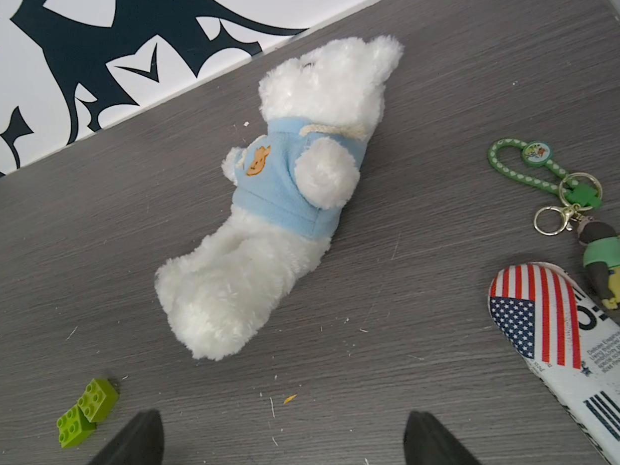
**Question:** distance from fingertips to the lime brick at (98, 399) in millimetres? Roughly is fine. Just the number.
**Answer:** 379

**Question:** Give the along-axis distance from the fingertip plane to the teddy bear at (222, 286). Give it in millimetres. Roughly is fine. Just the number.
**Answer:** 133

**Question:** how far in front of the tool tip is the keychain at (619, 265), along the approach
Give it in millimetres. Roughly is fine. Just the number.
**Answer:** 144

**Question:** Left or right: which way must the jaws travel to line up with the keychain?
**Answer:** right

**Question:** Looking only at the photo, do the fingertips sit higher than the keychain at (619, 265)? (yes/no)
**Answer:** no

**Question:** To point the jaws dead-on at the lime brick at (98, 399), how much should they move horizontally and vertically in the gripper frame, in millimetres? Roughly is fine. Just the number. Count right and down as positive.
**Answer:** -218, 237

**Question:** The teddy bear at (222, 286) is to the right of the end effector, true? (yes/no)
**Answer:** no

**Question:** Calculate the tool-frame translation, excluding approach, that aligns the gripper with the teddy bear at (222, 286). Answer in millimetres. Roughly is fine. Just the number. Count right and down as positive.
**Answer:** -49, 47

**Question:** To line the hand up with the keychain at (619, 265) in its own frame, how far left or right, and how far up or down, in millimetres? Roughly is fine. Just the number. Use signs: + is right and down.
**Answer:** 232, 36

